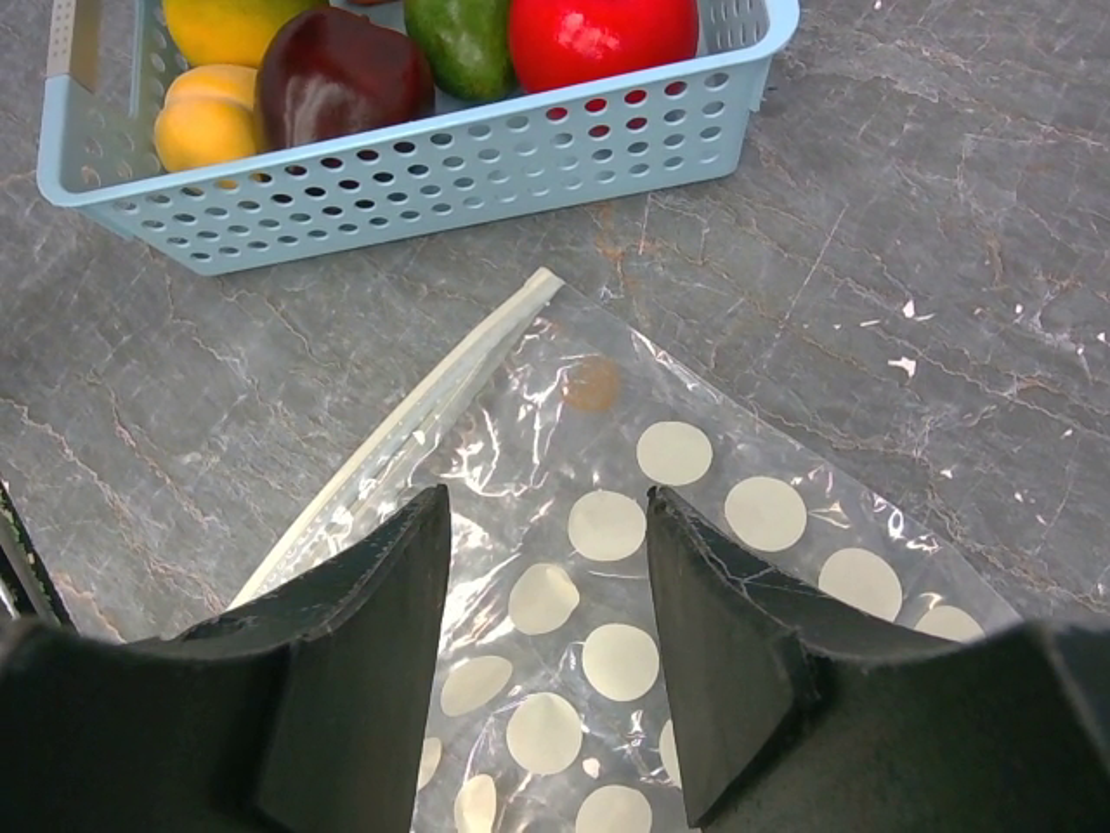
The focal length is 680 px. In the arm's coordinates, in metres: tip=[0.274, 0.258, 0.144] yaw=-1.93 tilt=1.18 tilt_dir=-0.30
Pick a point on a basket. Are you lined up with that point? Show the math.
Basket: pixel (652, 129)
Where the gripper would land, going straight down: (593, 546)
Gap right in the image ≈ 0.030 m
Gap up in the image ≈ 0.157 m
Image right, in the arm's axes = (cos(yaw), sin(yaw)) = (cos(-1.93), sin(-1.93)) = (-0.352, -0.936)
Image up, in the arm's axes = (-sin(yaw), cos(yaw)) = (0.936, -0.352)
Move = gap right × image right + gap up × image up = 0.030 × (-0.352, -0.936) + 0.157 × (0.936, -0.352) = (0.136, -0.083) m
New position = tip + move = (0.274, 0.258) + (0.136, -0.083) = (0.410, 0.175) m
Length of the move = √(0.136² + (-0.083)²) = 0.159 m
Lined up (within 0.02 m)? 0.159 ≥ 0.02, so no
